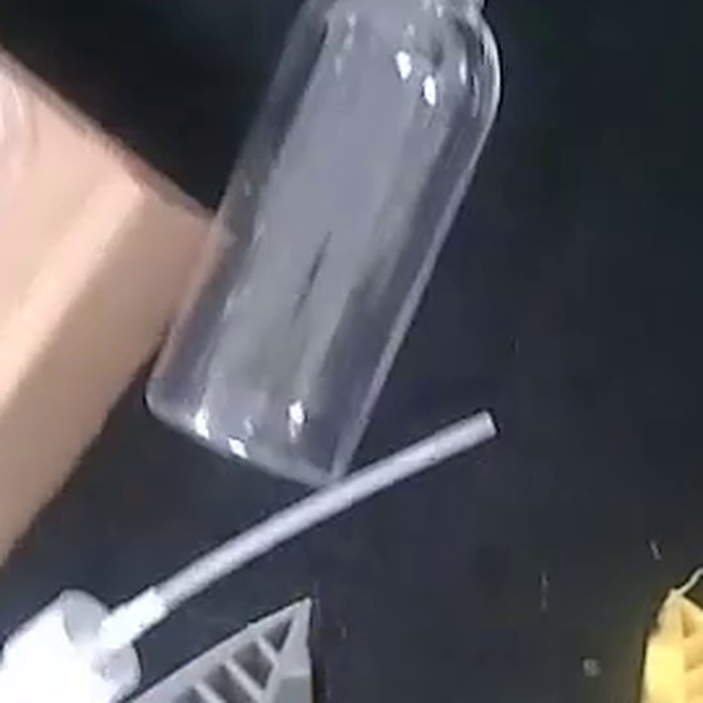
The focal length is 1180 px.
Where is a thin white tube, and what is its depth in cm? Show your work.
Location: (131, 618)
Opposite edges: (99, 638), (488, 415)
Span in pixels = √((488 − 99)² + (638 − 415)²) = 448 px
True span ≈ 10.4 cm
Depth = focal length × true span / span in pixels = 1180 × 10.4 / 448 = 27.4 cm
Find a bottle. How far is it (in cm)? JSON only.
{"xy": [347, 188], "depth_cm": 23.0}
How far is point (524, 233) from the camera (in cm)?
25.9
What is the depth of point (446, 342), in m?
0.263
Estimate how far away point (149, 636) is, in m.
0.275
